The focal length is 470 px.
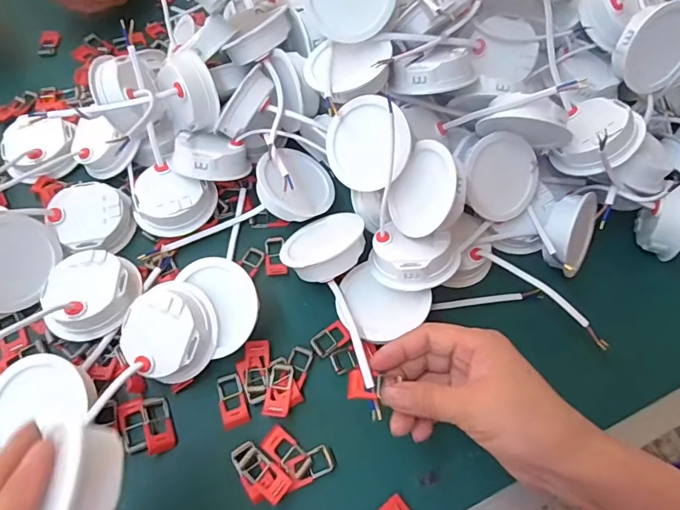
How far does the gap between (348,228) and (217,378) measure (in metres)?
0.151

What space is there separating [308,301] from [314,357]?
4.8cm

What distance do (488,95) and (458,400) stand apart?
0.239 meters

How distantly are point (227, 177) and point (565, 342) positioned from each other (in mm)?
318

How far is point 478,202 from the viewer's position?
1.255 feet

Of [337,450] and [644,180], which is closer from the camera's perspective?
[337,450]

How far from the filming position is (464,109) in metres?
0.399

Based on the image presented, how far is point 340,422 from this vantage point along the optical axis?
1.152 feet

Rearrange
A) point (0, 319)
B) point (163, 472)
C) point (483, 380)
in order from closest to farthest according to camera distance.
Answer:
point (483, 380)
point (163, 472)
point (0, 319)

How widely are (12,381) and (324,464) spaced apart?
0.695 feet

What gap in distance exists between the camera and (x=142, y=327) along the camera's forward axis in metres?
0.341

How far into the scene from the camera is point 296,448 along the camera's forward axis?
34.0cm

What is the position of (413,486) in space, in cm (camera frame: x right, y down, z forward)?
(5.0, 15.8, 33.7)

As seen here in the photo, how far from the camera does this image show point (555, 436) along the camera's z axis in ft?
0.902

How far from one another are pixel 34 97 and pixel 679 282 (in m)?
0.652

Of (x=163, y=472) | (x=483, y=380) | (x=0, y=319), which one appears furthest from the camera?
(x=0, y=319)

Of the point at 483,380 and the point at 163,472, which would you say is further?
the point at 163,472

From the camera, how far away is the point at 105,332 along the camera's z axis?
0.362 metres

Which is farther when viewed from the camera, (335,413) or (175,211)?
(175,211)

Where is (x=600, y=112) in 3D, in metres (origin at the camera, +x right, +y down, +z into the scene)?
(0.214, -0.118, 0.382)

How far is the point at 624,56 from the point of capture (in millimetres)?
381

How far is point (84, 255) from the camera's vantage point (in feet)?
1.211

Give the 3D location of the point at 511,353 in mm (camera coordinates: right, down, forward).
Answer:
(106, 60, 299)
